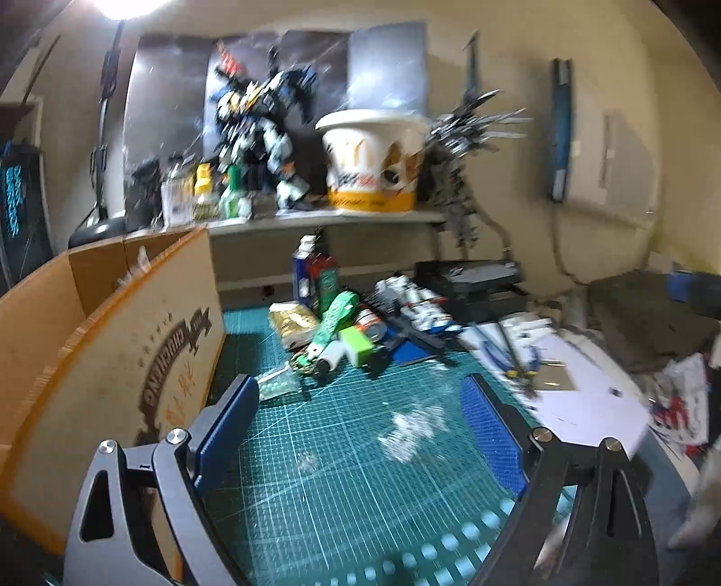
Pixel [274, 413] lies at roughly 246 mm from the camera.
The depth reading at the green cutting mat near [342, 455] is 210 mm.
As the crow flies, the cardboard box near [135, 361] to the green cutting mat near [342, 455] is 175 mm.
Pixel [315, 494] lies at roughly 175 mm from the camera.
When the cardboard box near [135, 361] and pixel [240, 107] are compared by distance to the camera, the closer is the cardboard box near [135, 361].
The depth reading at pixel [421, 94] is 390 mm.
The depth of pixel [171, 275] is 193 mm.
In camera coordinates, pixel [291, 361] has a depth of 306 mm.
